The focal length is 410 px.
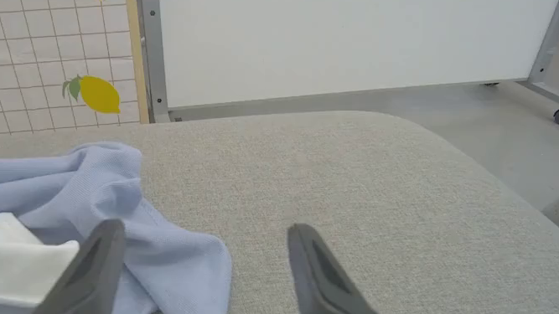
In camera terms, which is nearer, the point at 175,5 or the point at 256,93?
the point at 175,5

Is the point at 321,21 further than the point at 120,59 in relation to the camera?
Yes

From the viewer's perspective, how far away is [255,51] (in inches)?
43.84

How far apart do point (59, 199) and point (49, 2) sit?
2.257 ft

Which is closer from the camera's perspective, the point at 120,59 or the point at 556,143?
the point at 120,59

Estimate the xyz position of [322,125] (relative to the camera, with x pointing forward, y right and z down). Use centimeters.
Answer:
(45.7, 4.3, -3.2)

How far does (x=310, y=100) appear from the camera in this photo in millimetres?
1243

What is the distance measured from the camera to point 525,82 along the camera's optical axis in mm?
1449

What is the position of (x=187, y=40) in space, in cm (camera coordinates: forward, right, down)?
(104.0, -22.9, -29.2)

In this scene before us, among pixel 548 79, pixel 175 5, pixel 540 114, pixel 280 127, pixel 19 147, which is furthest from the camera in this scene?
pixel 548 79

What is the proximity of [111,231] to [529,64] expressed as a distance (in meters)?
1.558

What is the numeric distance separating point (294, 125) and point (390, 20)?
854mm

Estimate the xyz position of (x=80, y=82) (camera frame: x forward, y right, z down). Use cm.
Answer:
(83.4, -41.9, -16.3)

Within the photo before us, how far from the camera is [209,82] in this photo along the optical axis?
111.4 centimetres

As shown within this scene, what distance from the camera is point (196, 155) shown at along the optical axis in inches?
14.45

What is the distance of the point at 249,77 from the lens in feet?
3.757

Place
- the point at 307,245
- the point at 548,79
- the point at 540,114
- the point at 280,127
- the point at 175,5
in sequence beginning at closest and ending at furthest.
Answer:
the point at 307,245 < the point at 280,127 < the point at 175,5 < the point at 540,114 < the point at 548,79

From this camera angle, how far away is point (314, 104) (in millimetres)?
1254

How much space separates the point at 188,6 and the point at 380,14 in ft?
1.648

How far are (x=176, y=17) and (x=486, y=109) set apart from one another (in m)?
0.991

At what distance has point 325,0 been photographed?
3.638 ft

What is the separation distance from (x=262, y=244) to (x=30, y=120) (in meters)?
0.787

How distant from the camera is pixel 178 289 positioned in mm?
210
